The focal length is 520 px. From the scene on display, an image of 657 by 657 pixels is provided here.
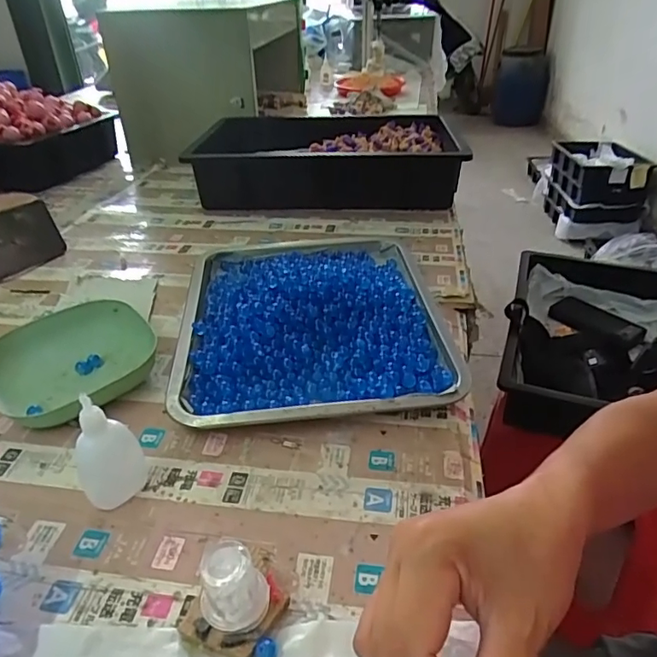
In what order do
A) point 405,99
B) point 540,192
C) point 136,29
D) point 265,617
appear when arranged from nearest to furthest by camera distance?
point 265,617, point 136,29, point 405,99, point 540,192

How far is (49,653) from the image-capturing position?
29.6cm

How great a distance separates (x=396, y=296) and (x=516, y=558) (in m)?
0.346

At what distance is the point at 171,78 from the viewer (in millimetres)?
1017

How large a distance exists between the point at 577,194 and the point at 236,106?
160.2cm

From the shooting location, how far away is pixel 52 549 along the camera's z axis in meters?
0.354

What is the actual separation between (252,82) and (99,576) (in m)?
0.959

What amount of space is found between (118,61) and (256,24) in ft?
3.250

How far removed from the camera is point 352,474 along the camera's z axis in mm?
397

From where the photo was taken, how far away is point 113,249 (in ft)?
2.383

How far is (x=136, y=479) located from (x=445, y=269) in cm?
43.5

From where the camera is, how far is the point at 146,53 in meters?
0.978

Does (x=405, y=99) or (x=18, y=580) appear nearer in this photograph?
(x=18, y=580)

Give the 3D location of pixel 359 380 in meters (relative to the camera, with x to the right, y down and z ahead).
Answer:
(0.027, 0.045, 0.457)

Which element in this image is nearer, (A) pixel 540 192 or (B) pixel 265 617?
(B) pixel 265 617

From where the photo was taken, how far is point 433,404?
42.9 cm

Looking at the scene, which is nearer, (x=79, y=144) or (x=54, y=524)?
(x=54, y=524)

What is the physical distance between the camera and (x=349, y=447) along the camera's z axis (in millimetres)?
419

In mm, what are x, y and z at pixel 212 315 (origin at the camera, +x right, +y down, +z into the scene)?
(-120, -14, 540)

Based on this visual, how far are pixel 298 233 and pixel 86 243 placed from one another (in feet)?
0.992

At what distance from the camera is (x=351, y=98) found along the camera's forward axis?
1537 mm

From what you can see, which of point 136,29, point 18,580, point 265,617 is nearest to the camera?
point 265,617

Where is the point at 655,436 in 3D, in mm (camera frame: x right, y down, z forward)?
(221, 73, 352)
